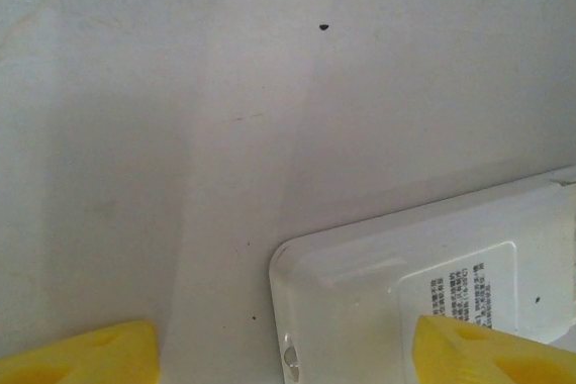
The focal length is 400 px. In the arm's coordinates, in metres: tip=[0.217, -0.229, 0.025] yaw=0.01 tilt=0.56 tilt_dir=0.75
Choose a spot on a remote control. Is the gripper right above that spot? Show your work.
Remote control: pixel (389, 289)
Where the gripper would land: (282, 333)
Offset right in the picture ≈ 0.025 m
Offset up in the picture ≈ 0.010 m
Picture right, in the arm's axes = (cos(yaw), sin(yaw)) = (cos(0.01), sin(0.01)) = (1.000, 0.010)
Picture up, in the arm's axes = (-sin(yaw), cos(yaw)) = (-0.010, 1.000)
Move = offset right * picture right + offset up * picture up = 0.025 * (1.000, 0.010) + 0.010 * (-0.010, 1.000) = (0.025, 0.010) m
New position = tip + move = (0.217, -0.229) + (0.025, 0.010) = (0.242, -0.219) m
Length of the move = sqrt(0.025^2 + 0.010^2) = 0.027 m
Lined up (within 0.02 m)? 0.027 >= 0.02, so no
